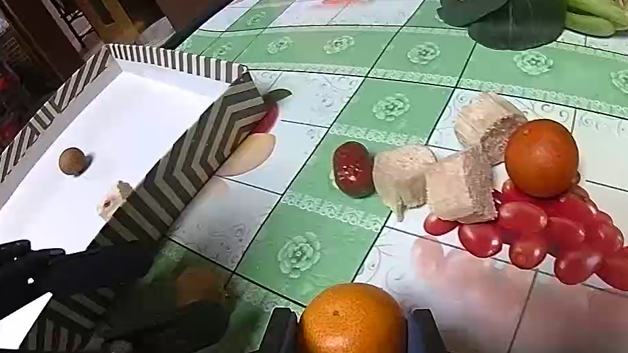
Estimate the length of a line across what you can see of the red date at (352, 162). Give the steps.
True size ≈ 2.7 cm
Edges: (352, 141), (354, 197)
Size in pixels = √((354 - 352)² + (197 - 141)²) = 56 px
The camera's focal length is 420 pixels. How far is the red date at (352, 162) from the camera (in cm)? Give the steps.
Distance from the camera = focal length × true size / size in pixels = 420 × 2.7 / 56 = 20.2 cm
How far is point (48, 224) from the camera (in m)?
0.257
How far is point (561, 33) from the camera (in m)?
0.223
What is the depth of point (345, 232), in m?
0.184
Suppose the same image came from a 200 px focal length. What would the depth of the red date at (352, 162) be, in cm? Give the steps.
Distance from the camera = focal length × true size / size in pixels = 200 × 2.7 / 56 = 9.6 cm
